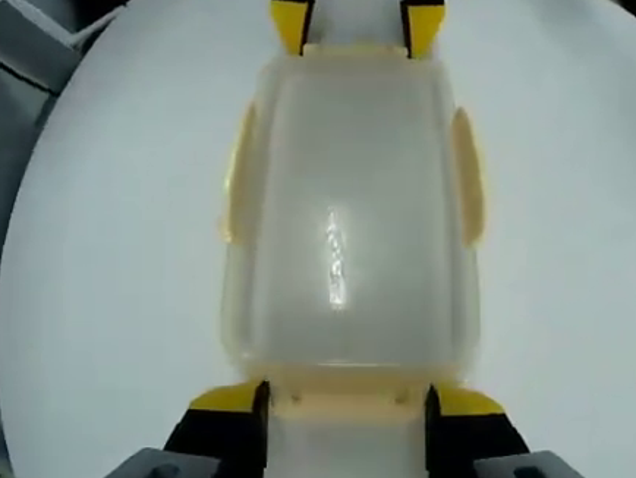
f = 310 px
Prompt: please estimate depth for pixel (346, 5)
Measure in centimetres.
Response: 19.6 centimetres

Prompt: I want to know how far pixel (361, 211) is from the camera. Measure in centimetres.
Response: 13.7 centimetres

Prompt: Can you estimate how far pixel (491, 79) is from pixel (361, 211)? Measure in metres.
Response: 0.135 metres

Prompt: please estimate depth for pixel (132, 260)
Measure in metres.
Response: 0.146 metres

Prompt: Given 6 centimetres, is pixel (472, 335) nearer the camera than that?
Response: No

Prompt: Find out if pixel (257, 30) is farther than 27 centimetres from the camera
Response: No

